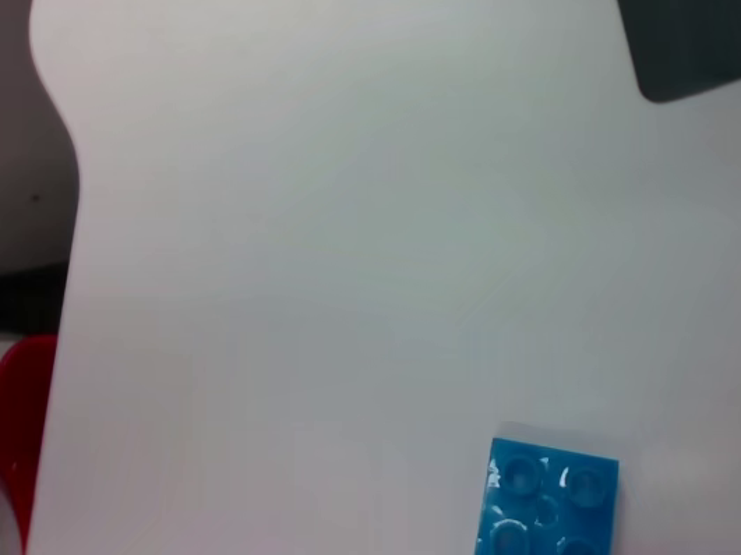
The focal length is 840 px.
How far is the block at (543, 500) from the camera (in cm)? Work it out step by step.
True size ≈ 3.2 cm
Endpoints: (483, 495), (616, 508)
Apparent size = sqrt((616 - 483)^2 + (508 - 495)^2) = 134 px
Distance from the camera = focal length * true size / apparent size = 840 * 3.2 / 134 = 20.1 cm
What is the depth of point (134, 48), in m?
0.26
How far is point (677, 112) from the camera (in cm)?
24.1
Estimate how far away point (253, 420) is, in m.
0.22
